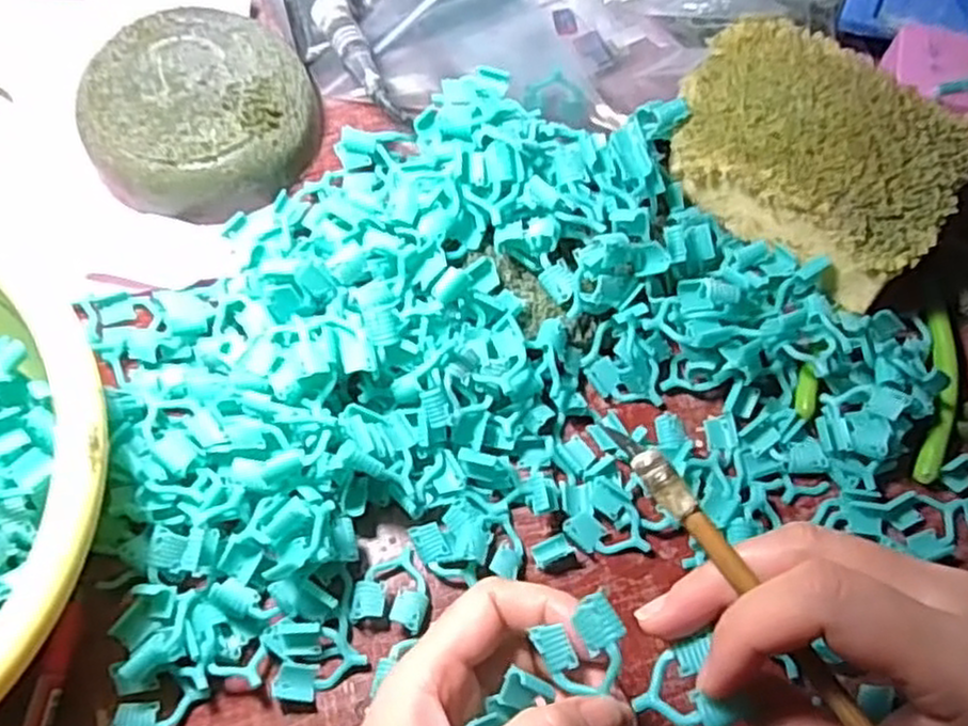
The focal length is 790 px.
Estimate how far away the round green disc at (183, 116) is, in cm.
36.9
